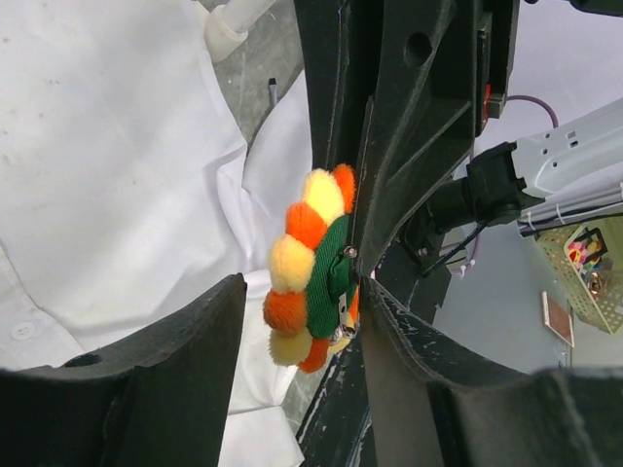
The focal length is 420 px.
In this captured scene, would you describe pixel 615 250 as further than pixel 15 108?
Yes

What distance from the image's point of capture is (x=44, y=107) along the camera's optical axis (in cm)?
28.1

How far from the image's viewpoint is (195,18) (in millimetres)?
359

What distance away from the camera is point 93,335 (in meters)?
0.261

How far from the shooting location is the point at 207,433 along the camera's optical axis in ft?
0.330

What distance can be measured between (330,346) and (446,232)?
0.481m

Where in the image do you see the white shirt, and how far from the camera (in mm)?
(53, 146), 278 mm

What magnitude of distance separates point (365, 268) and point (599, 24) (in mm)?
681

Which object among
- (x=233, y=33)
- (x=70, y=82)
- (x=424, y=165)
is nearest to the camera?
(x=424, y=165)

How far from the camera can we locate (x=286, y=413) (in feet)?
1.148

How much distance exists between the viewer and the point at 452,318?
0.569 metres

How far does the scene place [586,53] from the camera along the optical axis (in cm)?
63.3

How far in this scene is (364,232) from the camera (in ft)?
0.479

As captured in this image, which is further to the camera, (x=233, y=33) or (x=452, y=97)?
(x=233, y=33)

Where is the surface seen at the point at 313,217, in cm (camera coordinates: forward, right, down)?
(12.7, 0.1, -0.5)

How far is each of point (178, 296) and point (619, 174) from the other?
2.634 feet

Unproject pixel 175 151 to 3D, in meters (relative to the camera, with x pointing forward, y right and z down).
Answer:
(0.340, -0.109, -0.066)

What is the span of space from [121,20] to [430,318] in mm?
453
